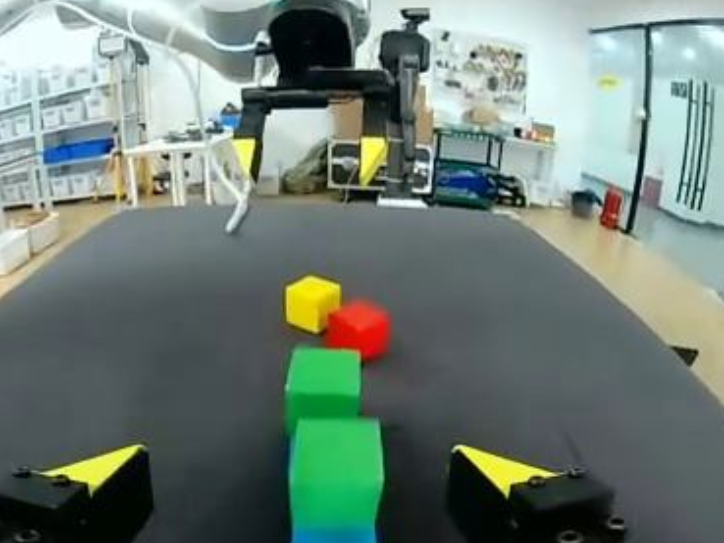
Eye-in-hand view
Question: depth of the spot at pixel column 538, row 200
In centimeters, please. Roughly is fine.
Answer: 443cm

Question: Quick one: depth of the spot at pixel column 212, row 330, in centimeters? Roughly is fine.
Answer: 30cm

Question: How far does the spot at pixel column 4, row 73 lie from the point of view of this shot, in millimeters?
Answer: 3263mm

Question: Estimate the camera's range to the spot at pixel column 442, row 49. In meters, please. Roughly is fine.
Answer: 4.00m

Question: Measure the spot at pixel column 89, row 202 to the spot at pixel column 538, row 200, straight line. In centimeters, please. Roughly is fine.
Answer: 517cm

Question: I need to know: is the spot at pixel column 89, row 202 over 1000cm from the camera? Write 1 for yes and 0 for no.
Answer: 0

